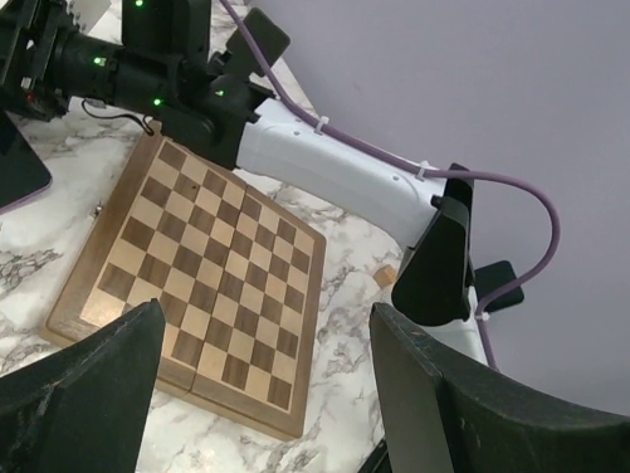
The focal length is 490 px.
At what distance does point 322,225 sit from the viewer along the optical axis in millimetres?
761

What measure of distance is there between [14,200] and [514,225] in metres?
0.715

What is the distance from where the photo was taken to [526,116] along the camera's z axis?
0.764 meters

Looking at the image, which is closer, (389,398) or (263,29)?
(389,398)

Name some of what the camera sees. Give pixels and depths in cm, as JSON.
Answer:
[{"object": "wooden chessboard", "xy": [195, 277], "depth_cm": 52.1}]

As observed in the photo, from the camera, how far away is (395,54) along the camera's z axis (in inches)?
32.90

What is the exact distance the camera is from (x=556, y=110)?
74.1cm

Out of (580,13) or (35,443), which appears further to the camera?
(580,13)

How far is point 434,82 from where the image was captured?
0.817 m

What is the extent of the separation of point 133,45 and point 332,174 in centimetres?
19.7

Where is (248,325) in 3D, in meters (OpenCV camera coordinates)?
(-0.074, 0.098, 0.541)

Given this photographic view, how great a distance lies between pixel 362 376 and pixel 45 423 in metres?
0.628

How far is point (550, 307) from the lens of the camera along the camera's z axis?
2.732 feet

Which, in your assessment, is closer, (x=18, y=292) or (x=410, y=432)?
(x=410, y=432)

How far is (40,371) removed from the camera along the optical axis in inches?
3.47

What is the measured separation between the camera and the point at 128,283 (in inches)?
18.23

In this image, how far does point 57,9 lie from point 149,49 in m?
0.095

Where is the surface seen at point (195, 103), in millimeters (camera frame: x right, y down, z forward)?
(-101, -112, 415)
